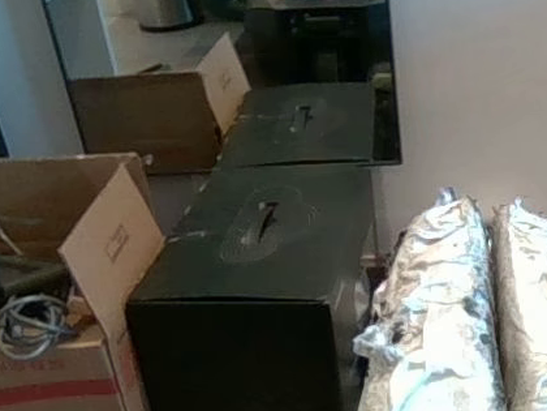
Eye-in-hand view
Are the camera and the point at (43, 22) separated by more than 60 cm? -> Yes.
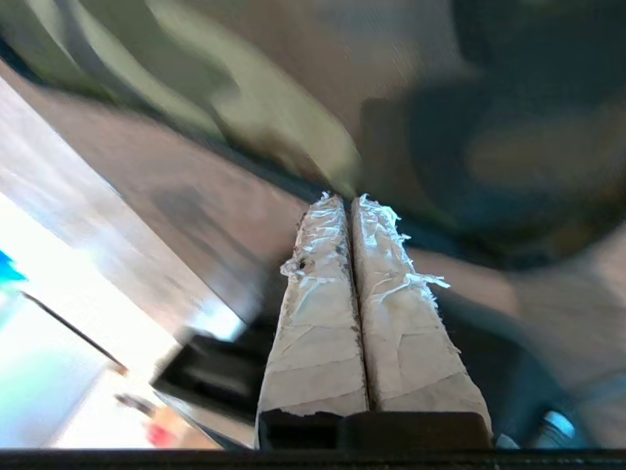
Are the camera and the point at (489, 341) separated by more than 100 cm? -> No.
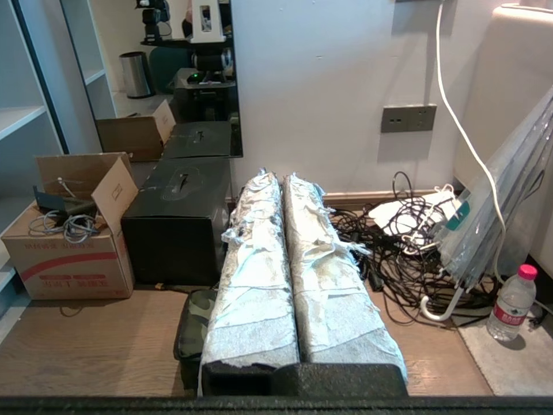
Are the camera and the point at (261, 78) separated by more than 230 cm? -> No.
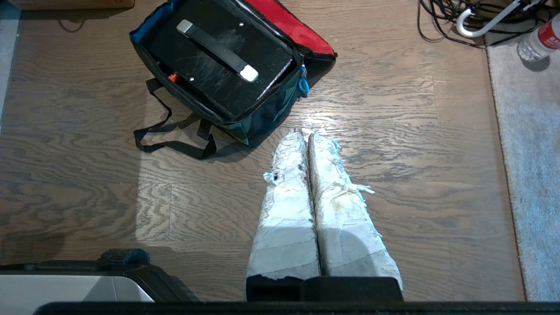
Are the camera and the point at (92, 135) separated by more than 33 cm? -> Yes.
